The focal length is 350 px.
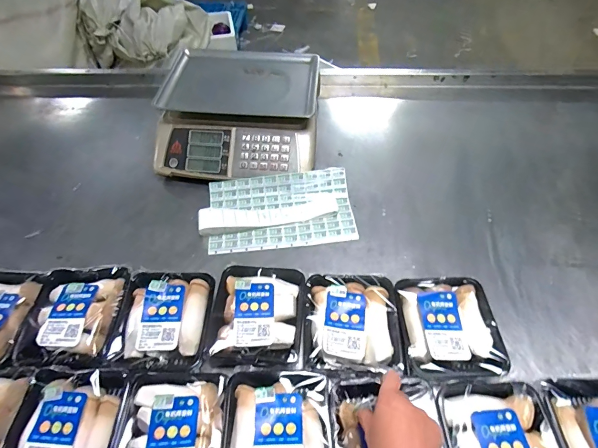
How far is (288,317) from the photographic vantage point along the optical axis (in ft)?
1.789

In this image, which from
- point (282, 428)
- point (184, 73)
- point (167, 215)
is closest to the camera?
point (282, 428)

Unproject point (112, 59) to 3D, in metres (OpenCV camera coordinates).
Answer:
(-0.846, -0.746, 1.609)

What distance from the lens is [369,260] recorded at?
641mm

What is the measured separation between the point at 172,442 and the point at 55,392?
0.174 metres

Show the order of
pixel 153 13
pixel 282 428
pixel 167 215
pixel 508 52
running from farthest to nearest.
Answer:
1. pixel 508 52
2. pixel 153 13
3. pixel 167 215
4. pixel 282 428

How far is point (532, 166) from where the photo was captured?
2.488 ft

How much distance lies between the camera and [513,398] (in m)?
0.462

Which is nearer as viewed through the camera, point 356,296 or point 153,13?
point 356,296

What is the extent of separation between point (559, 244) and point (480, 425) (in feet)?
1.297

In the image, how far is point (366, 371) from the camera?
48.7 cm

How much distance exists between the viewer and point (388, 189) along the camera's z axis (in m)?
0.742

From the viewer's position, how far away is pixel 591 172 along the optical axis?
29.30 inches

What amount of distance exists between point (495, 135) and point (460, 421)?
64.5cm

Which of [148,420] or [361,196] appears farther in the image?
[361,196]

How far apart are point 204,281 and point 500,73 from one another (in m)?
0.916

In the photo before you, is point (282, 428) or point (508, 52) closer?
point (282, 428)

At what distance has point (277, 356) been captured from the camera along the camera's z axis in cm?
50.9

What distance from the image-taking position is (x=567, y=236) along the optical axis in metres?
0.662

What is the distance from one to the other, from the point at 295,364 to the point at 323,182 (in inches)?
14.56

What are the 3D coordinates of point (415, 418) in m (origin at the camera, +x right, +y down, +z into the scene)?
(0.125, 0.210, 0.382)

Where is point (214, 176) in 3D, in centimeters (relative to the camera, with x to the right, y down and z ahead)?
(-17.7, -10.0, 74.0)

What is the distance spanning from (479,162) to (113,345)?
2.551ft
